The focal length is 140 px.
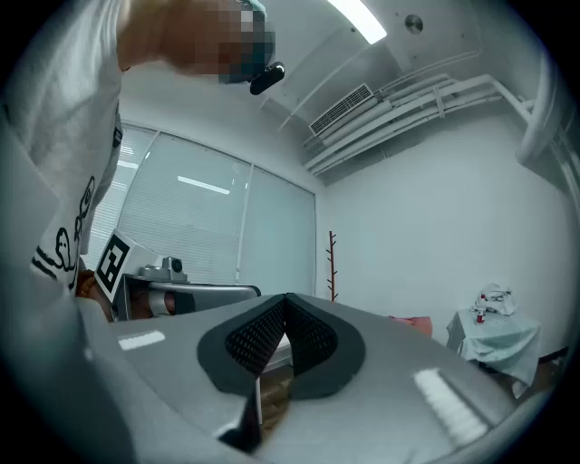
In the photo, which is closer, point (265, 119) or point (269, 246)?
point (269, 246)

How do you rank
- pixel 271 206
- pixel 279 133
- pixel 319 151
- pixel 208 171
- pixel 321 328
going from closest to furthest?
pixel 321 328 < pixel 208 171 < pixel 271 206 < pixel 279 133 < pixel 319 151

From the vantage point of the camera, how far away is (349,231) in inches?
72.58

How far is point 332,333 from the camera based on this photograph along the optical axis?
2.55 inches

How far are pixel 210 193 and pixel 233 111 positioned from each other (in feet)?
4.16

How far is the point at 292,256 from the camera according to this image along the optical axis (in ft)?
5.32

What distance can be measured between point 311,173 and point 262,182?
98.3cm

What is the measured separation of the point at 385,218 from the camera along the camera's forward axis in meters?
1.46

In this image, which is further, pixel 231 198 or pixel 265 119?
pixel 265 119

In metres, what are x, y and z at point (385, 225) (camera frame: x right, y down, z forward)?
(1.162, -0.056, 1.450)

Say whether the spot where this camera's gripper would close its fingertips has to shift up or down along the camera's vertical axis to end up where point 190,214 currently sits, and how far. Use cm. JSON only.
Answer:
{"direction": "up", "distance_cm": 18.6}

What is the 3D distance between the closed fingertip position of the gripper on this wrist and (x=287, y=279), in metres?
1.51

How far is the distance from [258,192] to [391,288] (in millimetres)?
1851

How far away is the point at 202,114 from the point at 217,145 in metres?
0.50

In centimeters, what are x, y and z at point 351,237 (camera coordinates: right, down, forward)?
(86.2, 11.2, 180.2)

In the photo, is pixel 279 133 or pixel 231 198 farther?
pixel 279 133

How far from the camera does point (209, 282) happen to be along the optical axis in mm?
1039

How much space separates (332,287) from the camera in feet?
5.50

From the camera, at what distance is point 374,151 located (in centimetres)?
166.4

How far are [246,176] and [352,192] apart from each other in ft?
4.89

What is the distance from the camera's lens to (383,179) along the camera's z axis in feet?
5.02

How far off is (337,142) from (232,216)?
157.3cm

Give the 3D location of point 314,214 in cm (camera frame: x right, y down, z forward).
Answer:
(38.8, -23.3, 202.3)

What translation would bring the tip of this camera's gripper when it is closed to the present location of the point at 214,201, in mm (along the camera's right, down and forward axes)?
(-689, -316, 1063)

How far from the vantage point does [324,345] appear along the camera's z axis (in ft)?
0.22

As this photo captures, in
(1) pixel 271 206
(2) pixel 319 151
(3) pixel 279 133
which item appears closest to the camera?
(1) pixel 271 206

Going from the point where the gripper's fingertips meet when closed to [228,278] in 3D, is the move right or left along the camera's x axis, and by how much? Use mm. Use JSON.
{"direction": "left", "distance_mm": 536}
